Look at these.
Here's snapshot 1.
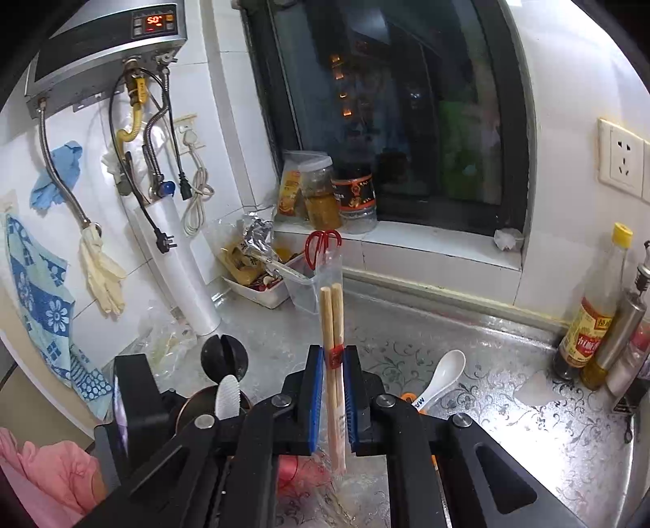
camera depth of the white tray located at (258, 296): 531 mm.
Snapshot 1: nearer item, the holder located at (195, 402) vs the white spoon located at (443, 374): The holder.
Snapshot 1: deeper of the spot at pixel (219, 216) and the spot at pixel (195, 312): The spot at pixel (219, 216).
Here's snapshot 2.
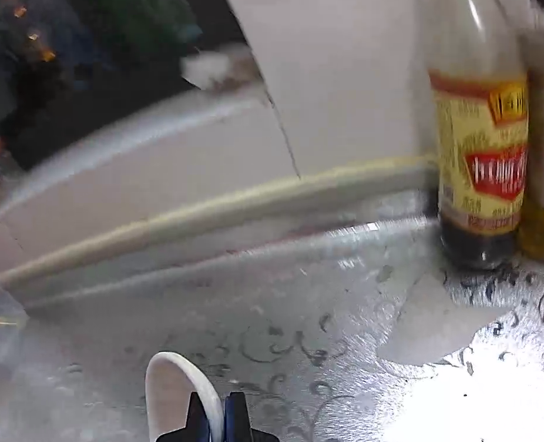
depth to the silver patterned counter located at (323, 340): 226 mm.
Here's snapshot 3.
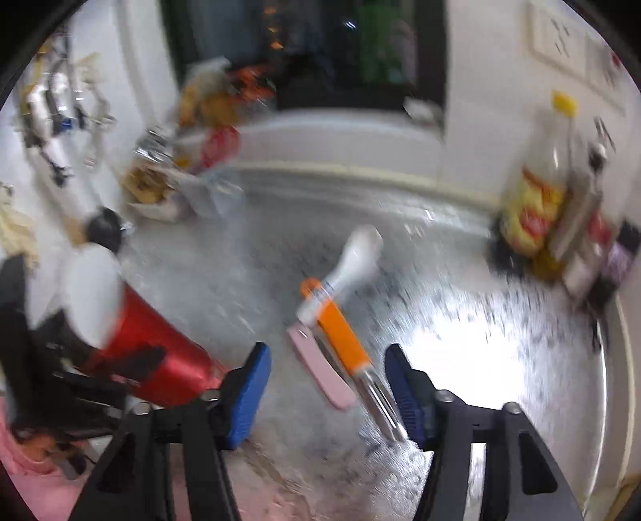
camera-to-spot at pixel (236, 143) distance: 371 mm.
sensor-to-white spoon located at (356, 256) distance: 295 mm.
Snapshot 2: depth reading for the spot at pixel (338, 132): 272 mm.
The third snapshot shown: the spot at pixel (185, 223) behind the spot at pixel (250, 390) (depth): 319 mm.
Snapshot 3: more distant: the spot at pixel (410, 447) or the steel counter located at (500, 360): The steel counter located at (500, 360).
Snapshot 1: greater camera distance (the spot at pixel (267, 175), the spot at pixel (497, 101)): The spot at pixel (267, 175).
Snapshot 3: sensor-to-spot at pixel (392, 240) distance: 330 mm.
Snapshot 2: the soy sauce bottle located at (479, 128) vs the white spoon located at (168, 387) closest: The white spoon.
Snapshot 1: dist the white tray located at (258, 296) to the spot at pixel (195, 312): 145 mm.
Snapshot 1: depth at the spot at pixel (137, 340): 442 mm.
